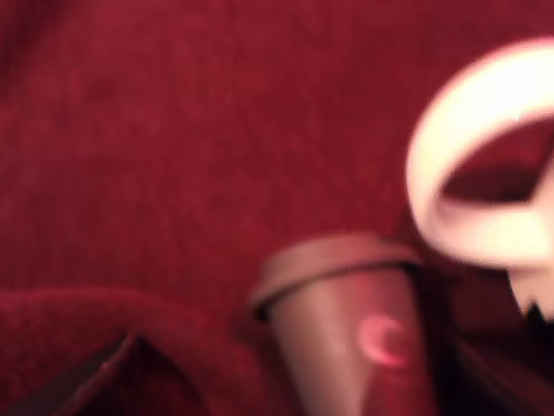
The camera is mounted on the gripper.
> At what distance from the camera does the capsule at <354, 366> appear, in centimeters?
10.5 cm
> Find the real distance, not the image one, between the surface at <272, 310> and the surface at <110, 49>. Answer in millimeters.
113 mm
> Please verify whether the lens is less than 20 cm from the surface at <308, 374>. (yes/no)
yes
